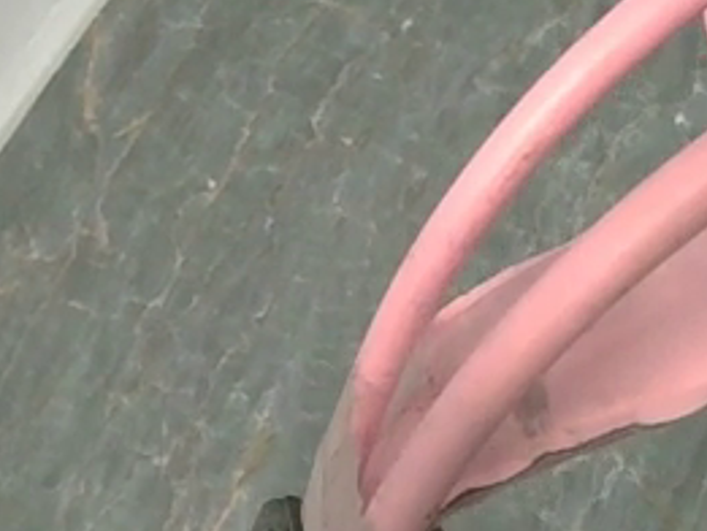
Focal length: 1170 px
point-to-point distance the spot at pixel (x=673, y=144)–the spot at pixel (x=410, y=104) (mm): 126
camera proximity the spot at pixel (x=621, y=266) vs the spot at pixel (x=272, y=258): spot at pixel (x=621, y=266)
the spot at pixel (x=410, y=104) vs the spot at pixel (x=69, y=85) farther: spot at pixel (x=69, y=85)
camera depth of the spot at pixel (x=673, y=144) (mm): 455
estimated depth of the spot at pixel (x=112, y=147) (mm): 634
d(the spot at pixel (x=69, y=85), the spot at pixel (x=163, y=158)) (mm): 98
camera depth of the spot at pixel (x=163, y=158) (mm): 609
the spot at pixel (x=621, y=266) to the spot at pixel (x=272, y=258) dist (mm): 458
